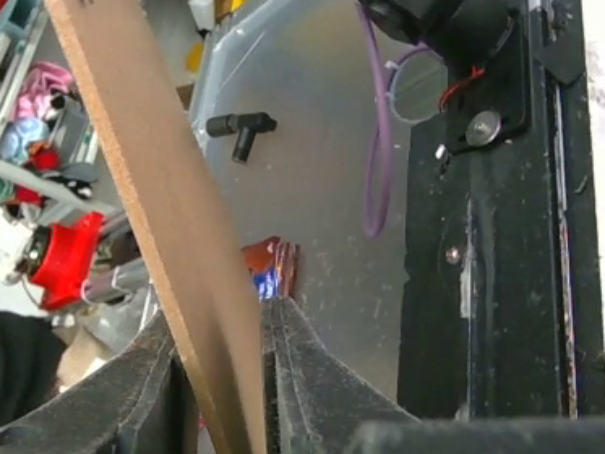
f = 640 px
What's farther from the viewpoint: the spot at pixel x=30, y=268 or the spot at pixel x=109, y=441? Tell me briefly.

The spot at pixel x=30, y=268 is further.

Depth estimate for the spot at pixel x=10, y=162, please. In cm, please. Roughly is fine. Tell me briefly.

221 centimetres from the camera.

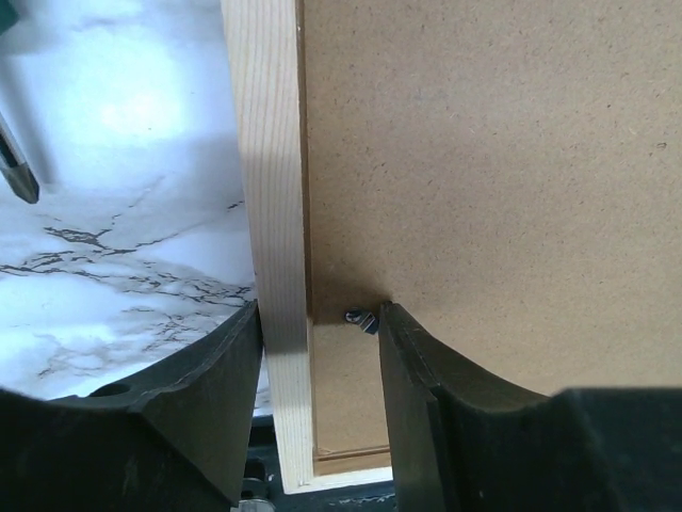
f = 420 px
What's farther from the viewpoint: the spot at pixel x=406, y=374 or the spot at pixel x=107, y=305? Tell me briefly.

The spot at pixel x=107, y=305 is further.

Depth estimate for the spot at pixel x=291, y=367, please. In cm, please. Roughly is fine. Tell me briefly.

15 centimetres from the camera.

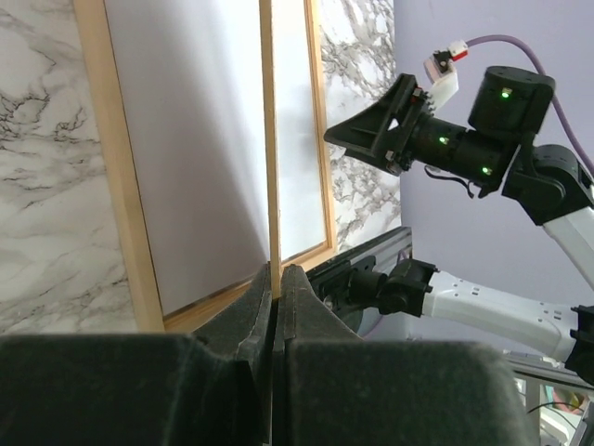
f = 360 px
What's farther from the viewpoint: the spot at pixel x=413, y=86 or the spot at pixel x=501, y=420? Tell me briefly.

The spot at pixel x=413, y=86 is further.

Depth estimate for the spot at pixel x=433, y=124, please. In cm, please. Roughly is fine. Tell me briefly.

42 centimetres from the camera.

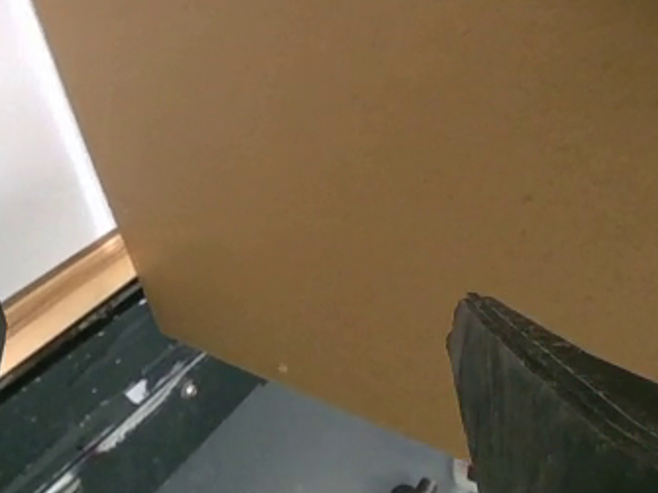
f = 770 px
What's farther from the viewpoint: the spot at pixel x=578, y=148 or the spot at pixel x=256, y=403? Tell me briefly.

The spot at pixel x=256, y=403 is further.

Depth estimate for the spot at pixel x=480, y=165, please. In cm, please. Roughly is fine. Tell me briefly.

23 centimetres from the camera.

